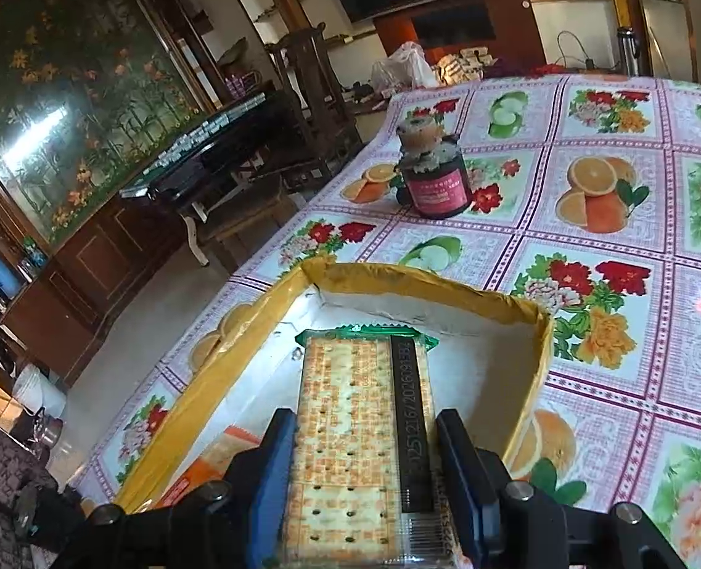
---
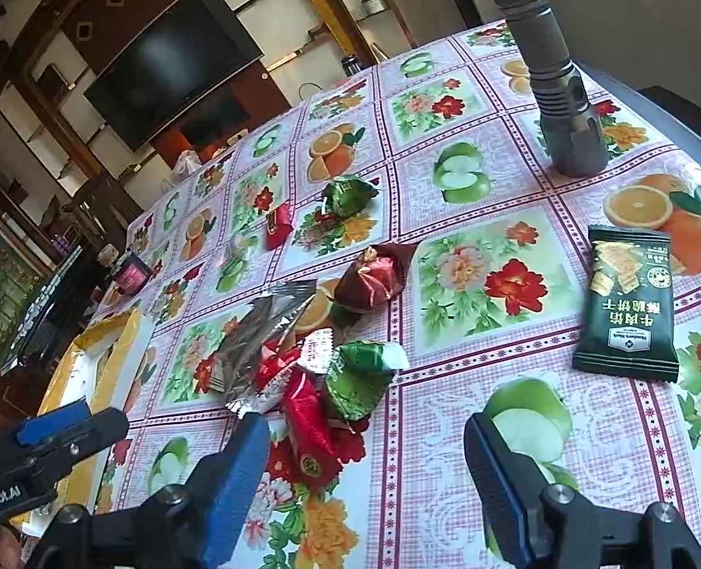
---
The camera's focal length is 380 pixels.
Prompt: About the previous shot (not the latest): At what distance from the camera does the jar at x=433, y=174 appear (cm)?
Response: 30 centimeters

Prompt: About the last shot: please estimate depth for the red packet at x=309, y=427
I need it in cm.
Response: 18 centimeters

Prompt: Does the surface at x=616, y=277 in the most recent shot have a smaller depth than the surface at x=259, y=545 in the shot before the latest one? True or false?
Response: false

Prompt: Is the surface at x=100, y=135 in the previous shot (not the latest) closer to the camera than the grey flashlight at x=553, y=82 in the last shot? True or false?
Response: false

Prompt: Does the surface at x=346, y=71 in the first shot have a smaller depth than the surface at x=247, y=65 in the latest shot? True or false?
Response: false

